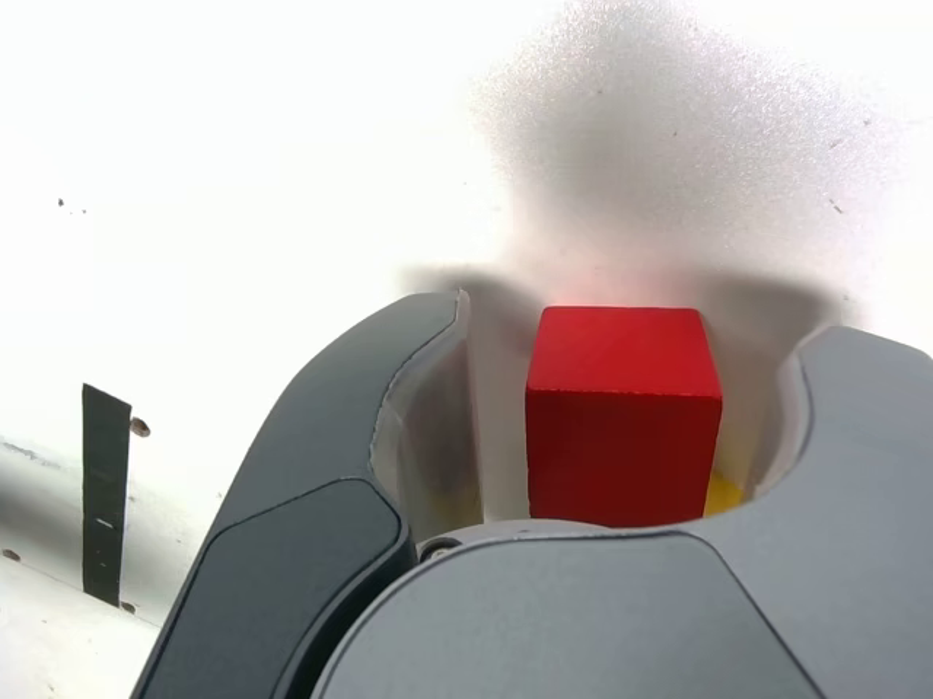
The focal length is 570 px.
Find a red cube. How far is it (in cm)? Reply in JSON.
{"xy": [626, 415], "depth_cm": 12.0}
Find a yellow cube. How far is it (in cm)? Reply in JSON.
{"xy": [720, 495], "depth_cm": 16.8}
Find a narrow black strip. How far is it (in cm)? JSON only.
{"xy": [102, 495], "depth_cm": 24.4}
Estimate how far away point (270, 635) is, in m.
0.061
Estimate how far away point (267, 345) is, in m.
0.182
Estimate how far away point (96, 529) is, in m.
0.259
